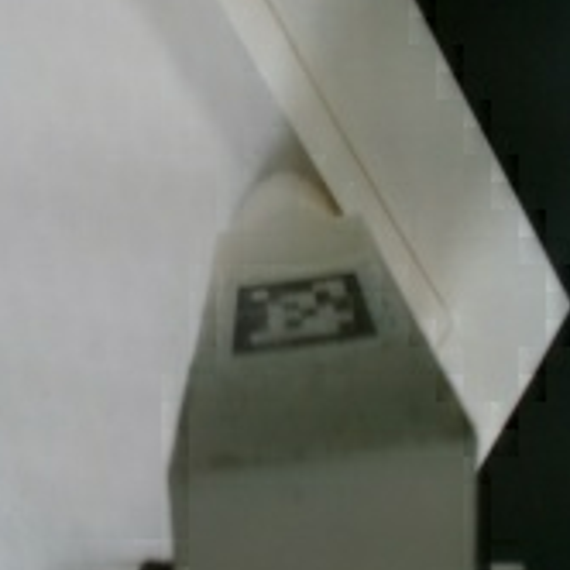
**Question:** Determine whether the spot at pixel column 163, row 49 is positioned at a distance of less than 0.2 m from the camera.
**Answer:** Yep.

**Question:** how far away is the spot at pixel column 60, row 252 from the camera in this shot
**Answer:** 140 mm, roughly.

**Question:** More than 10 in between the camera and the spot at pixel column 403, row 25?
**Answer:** Nope.

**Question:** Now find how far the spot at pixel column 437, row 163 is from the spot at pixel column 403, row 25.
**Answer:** It comes to 18 mm.

